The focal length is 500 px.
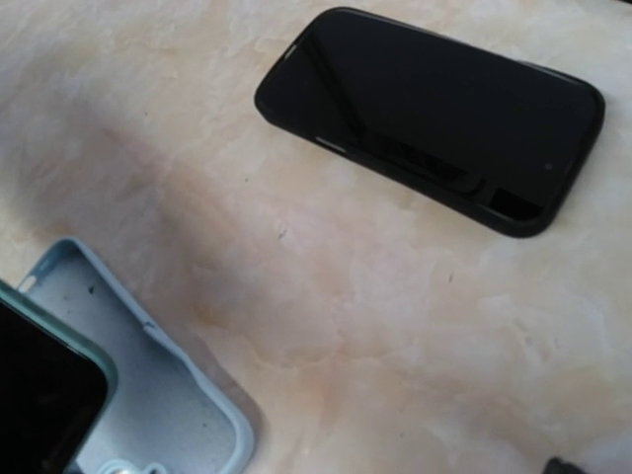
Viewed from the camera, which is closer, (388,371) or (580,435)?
(580,435)

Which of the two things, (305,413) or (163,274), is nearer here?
(305,413)

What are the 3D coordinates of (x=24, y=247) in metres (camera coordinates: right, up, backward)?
(-0.164, -0.006, -0.265)

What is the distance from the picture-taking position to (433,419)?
166mm

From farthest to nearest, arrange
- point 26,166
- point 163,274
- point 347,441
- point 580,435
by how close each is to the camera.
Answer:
point 26,166, point 163,274, point 347,441, point 580,435

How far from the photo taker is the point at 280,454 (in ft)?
0.577

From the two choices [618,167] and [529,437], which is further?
[618,167]

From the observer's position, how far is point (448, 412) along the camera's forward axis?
0.165 m

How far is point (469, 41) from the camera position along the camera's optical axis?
0.232 metres

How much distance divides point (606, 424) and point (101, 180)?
0.263 metres

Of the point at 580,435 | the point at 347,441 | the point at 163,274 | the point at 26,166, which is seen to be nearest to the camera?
the point at 580,435

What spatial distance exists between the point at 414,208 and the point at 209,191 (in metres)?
0.098

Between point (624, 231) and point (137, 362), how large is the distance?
20.4cm

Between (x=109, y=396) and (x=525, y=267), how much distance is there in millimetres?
149

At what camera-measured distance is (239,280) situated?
21.2cm

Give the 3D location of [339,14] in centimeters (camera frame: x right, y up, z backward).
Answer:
(1.5, 11.6, -25.0)

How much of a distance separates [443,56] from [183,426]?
19.5 centimetres

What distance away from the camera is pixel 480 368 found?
0.168 m

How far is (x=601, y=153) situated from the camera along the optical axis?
0.615 feet

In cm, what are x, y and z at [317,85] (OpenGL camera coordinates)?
(0.3, 7.2, -23.5)

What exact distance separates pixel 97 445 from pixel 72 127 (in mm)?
197

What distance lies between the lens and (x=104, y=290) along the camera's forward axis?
23.0 centimetres

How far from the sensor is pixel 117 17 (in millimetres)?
340
